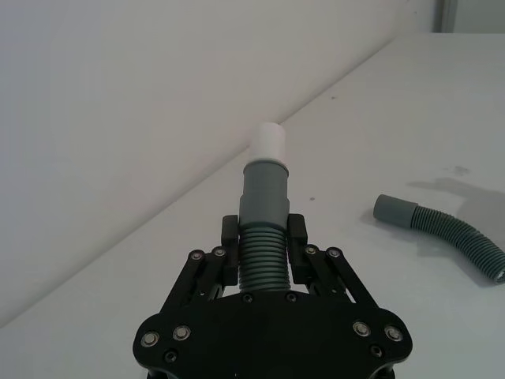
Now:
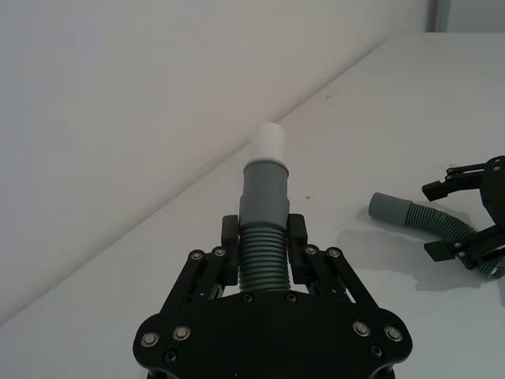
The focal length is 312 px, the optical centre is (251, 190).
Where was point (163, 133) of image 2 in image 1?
[167, 135]
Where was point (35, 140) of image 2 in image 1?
[39, 142]
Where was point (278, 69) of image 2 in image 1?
[282, 71]
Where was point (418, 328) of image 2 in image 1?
[423, 333]
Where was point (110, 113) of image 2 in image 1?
[114, 115]
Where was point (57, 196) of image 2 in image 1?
[62, 197]
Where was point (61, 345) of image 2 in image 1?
[64, 346]
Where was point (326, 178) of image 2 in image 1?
[330, 179]
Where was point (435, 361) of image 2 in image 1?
[440, 366]
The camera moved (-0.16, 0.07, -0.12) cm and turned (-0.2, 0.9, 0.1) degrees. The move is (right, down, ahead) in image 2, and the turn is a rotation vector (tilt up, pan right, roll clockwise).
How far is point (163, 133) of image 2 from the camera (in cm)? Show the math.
Same point in image 1: (167, 135)
Lens distortion: small
Without the rotation = (167, 135) rotated by (0.2, -0.9, -0.1) degrees = (162, 134)
Disparity in x = 162 - 163 = -1 px, too small to triangulate
Depth by eye ≈ 36.0 cm
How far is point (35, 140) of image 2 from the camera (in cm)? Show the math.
Same point in image 1: (39, 142)
Lens distortion: small
Without the rotation = (39, 142) rotated by (0.2, -0.9, -0.1) degrees = (32, 141)
Disparity in x = 32 - 35 = -3 px, too small to triangulate
Depth by eye ≈ 26.2 cm
